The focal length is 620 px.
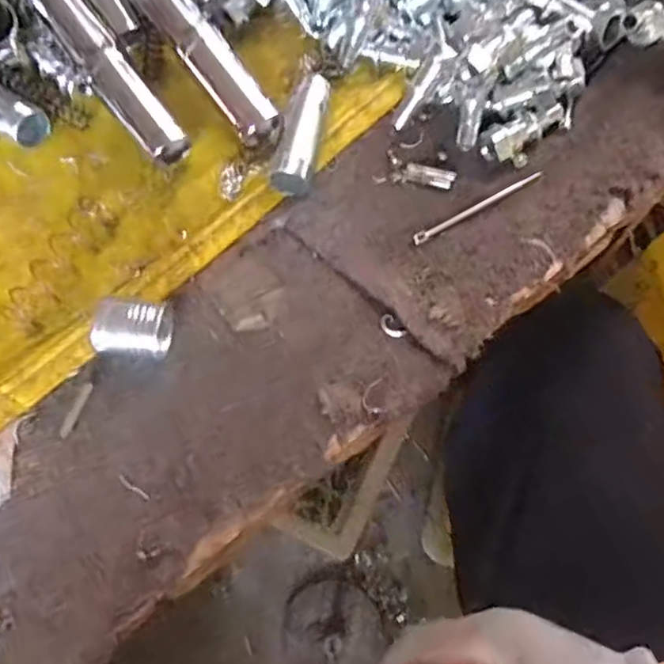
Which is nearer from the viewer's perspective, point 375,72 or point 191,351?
point 191,351

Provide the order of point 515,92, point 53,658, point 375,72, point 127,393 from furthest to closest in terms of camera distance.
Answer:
point 375,72 > point 515,92 > point 127,393 > point 53,658

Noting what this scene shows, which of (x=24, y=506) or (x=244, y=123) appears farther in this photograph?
(x=244, y=123)

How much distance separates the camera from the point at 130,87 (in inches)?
13.70

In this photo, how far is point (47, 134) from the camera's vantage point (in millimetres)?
367

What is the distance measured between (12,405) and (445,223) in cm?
24.3

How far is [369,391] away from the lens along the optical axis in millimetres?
310

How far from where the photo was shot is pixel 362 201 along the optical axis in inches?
13.78

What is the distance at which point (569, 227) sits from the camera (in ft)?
1.125

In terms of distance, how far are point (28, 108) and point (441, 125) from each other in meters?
0.244

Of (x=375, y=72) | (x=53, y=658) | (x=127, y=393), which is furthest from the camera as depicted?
(x=375, y=72)

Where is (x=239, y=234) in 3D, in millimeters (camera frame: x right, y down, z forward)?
(-52, -54, 345)

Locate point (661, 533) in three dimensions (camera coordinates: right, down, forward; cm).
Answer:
(26.7, 16.3, 51.0)

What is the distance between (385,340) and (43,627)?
201mm

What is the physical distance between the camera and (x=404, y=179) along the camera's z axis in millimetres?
355

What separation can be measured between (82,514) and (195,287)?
12.3 centimetres

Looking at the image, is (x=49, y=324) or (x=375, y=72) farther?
(x=375, y=72)

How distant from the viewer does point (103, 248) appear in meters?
0.343

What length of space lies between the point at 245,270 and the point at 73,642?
18.9cm

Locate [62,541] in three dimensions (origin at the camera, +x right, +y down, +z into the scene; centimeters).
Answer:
(-12.3, 9.5, 29.0)

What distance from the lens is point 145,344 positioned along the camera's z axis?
29.8cm

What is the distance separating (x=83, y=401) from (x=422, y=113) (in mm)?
252

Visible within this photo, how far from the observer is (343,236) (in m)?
0.343
